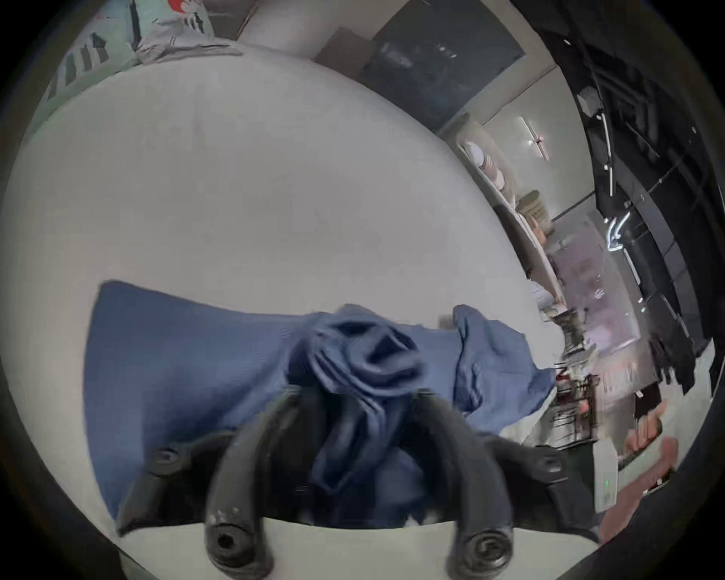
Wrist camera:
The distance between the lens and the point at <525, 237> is 1.6 meters.
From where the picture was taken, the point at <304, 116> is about 0.3 meters away.
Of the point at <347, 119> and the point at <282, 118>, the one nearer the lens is the point at <282, 118>.
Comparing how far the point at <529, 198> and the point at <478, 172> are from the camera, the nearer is the point at <478, 172>.
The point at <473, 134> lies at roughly 2.1 meters from the camera.
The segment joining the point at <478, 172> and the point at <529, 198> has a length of 2.5 meters.
